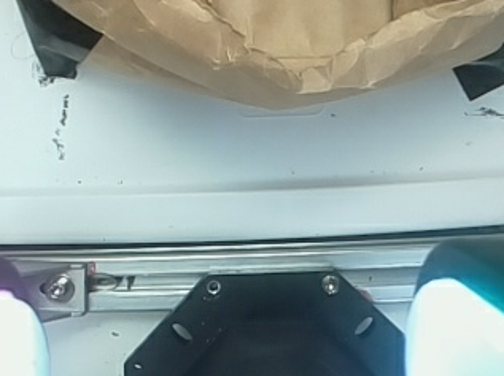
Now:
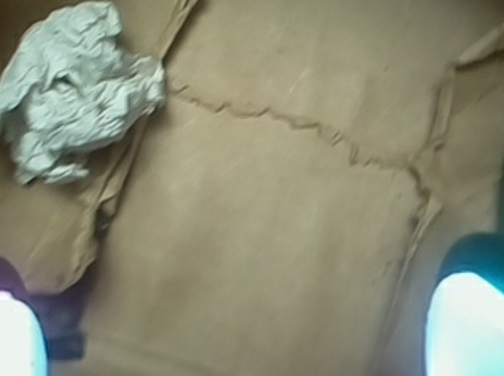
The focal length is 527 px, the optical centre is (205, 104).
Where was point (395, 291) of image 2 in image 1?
out of view
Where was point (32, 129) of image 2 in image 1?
out of view
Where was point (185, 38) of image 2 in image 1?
out of view
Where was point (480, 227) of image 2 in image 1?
out of view
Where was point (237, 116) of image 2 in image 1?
out of view
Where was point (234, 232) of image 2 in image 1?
out of view
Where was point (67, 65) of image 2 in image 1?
out of view
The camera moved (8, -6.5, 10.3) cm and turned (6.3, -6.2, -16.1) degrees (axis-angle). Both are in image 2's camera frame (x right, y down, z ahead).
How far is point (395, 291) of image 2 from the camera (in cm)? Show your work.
Match in image 1: out of view, so can't triangulate
Estimated depth ≈ 17.5 cm
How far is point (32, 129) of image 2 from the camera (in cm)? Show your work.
Match in image 1: out of view, so can't triangulate
Estimated depth ≈ 16.1 cm
